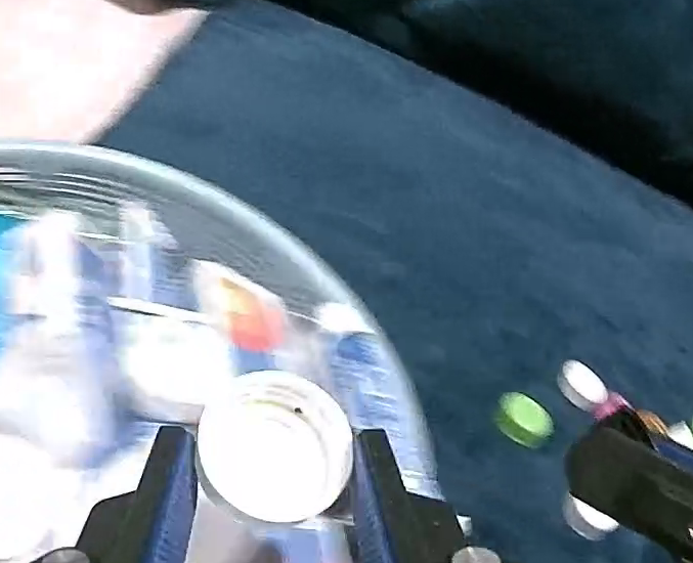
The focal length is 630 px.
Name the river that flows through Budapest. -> The Danube.
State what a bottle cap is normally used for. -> Sealing a bottle.
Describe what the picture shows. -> A gripper holds a round white cap over a clear container of assorted items, with more colourful caps scattered on a dark blue surface beside it.
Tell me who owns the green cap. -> Can't tell from the photo.
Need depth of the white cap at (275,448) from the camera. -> About 4.5 inches
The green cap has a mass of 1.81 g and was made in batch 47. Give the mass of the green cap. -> The green cap has a mass of 1.81 g.
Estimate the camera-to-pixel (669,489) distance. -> About 4.7 inches
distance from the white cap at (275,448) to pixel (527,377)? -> About 12.0 inches
